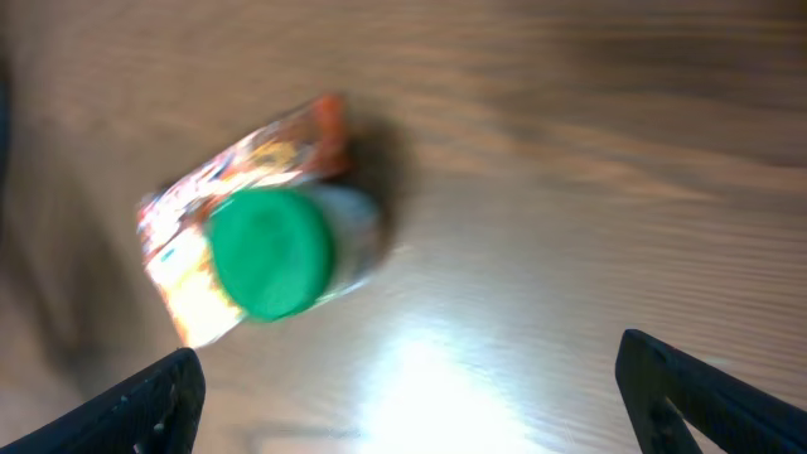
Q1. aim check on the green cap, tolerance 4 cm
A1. no

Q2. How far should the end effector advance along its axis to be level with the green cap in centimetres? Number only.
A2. 9.7

